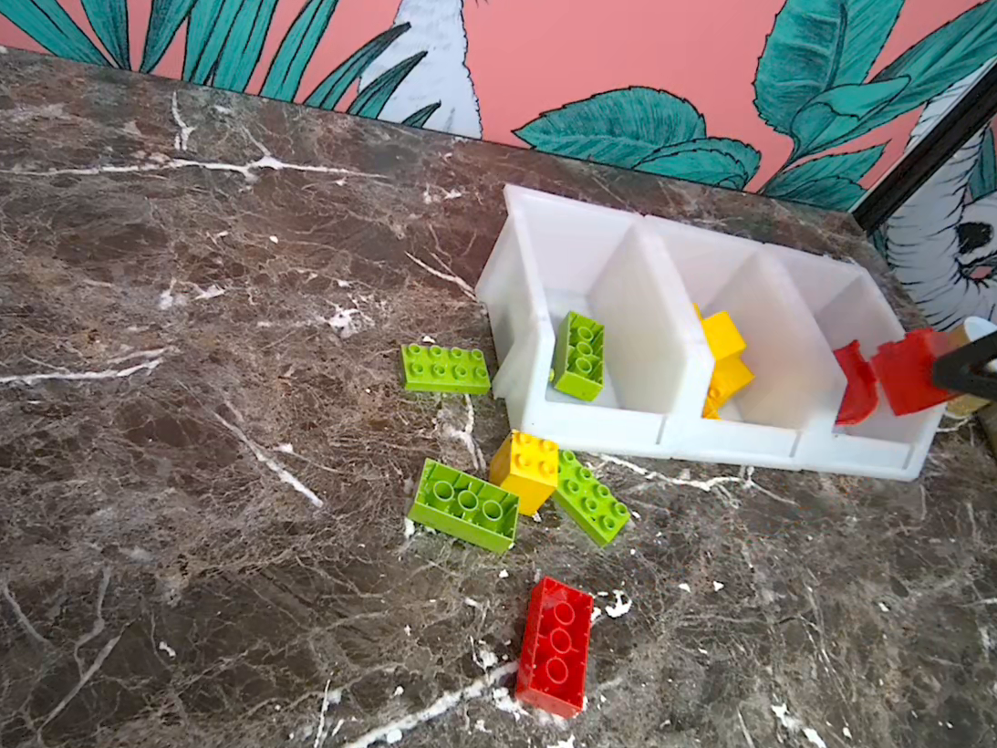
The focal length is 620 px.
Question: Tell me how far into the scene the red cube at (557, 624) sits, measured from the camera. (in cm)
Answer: 35.1 cm

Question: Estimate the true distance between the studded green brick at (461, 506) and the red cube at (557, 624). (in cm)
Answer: 8.4 cm

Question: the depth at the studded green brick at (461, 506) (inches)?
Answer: 14.6 in

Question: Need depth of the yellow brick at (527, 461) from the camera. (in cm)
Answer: 37.8 cm

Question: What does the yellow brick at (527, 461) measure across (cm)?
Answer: 4.2 cm

